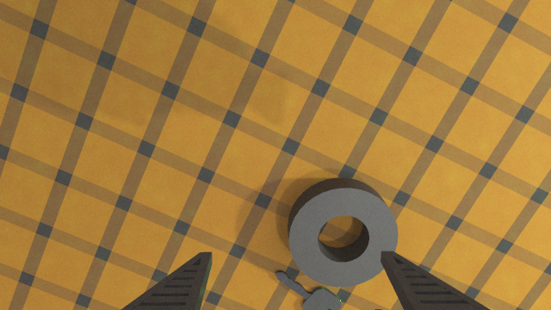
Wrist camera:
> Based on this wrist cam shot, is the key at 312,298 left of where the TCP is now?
no
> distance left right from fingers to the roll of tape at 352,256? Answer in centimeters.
4.1 cm right
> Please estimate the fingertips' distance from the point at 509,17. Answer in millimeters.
189 mm
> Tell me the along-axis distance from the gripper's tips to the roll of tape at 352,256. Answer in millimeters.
87 mm
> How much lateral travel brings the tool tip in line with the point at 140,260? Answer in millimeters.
99 mm left
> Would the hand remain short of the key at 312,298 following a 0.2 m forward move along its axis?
no
